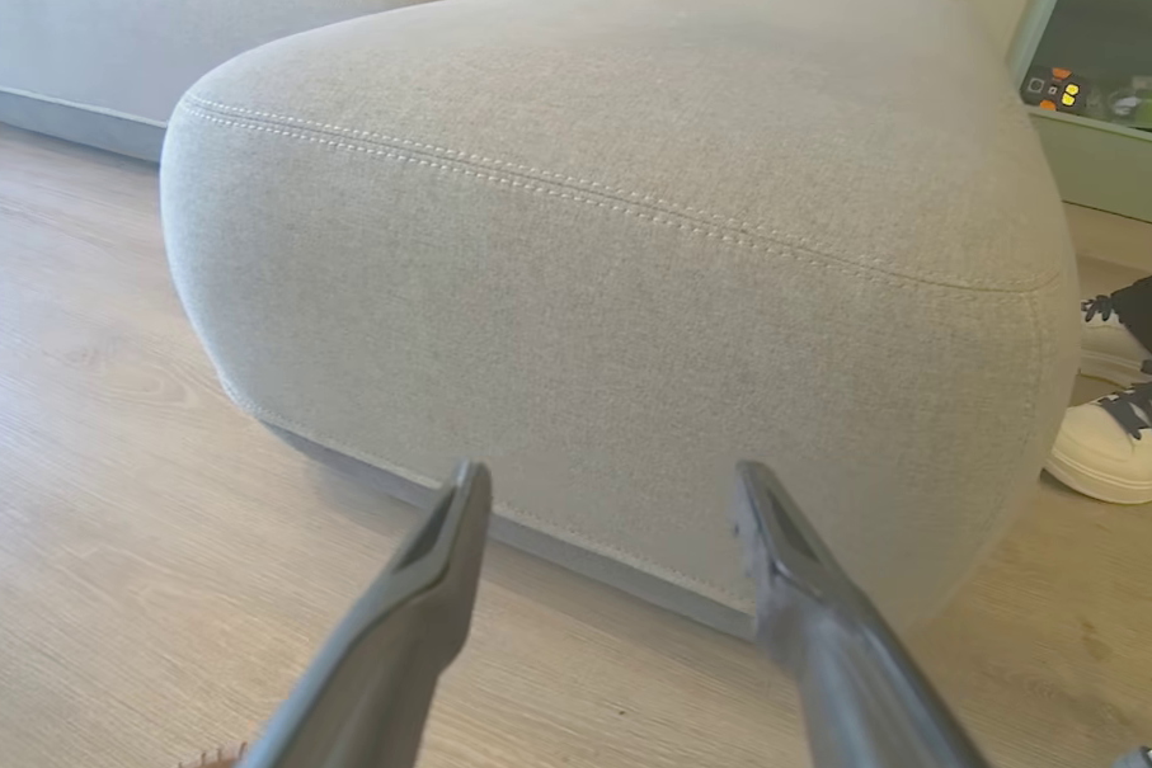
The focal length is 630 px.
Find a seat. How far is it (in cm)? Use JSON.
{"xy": [609, 298], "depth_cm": 30.3}
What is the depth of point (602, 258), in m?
0.299
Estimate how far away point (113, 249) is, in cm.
85.8
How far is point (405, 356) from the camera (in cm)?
37.1
